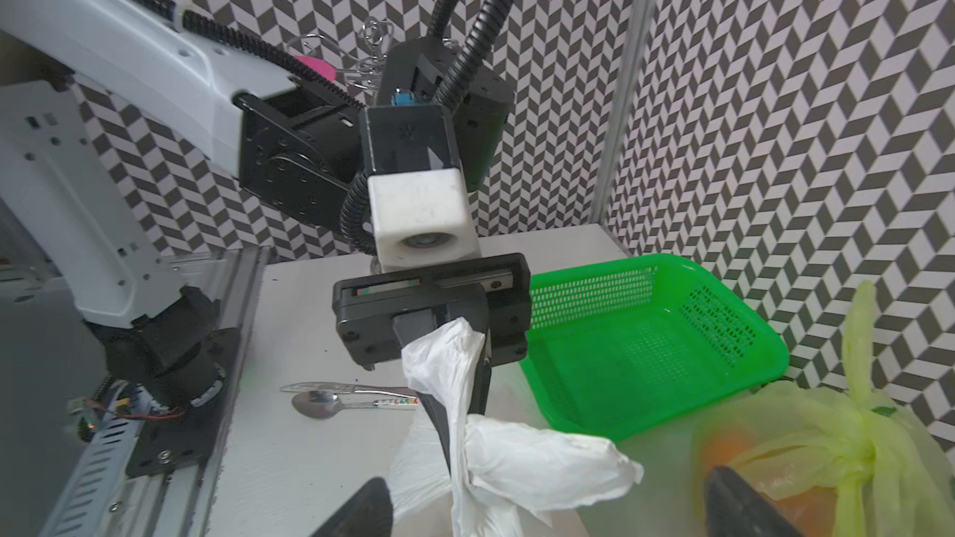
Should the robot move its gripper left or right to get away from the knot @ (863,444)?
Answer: left
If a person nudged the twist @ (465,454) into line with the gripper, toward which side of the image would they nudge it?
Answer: right
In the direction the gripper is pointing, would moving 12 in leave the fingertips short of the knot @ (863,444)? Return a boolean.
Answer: false
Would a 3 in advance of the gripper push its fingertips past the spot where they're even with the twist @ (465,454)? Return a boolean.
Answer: true
